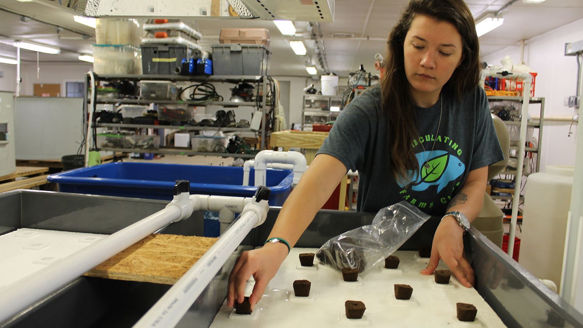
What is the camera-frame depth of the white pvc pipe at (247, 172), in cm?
251.8
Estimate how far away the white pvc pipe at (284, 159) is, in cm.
215.4
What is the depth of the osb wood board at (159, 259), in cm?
73.1
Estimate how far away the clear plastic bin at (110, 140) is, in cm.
486.7
